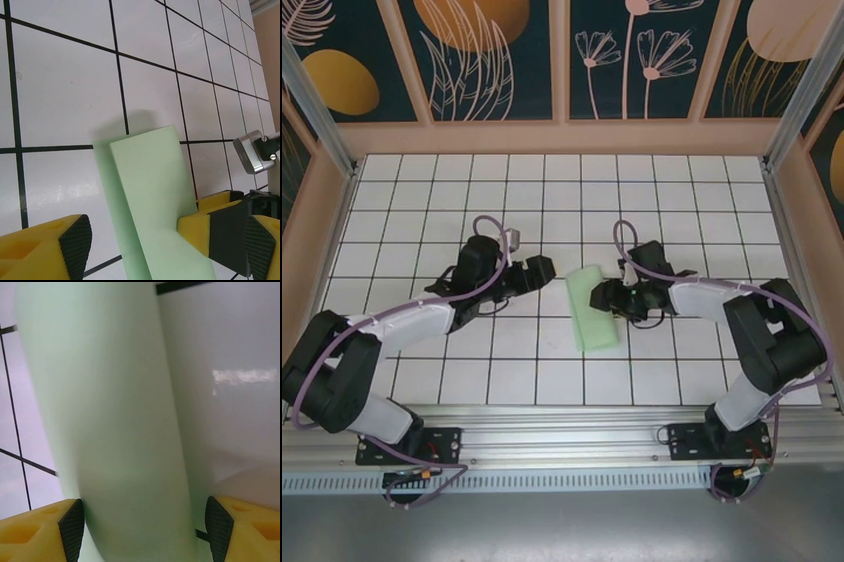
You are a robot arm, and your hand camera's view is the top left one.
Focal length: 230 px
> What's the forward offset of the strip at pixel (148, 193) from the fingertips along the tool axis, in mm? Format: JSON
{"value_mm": 103}
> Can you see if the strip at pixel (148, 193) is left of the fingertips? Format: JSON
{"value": true}
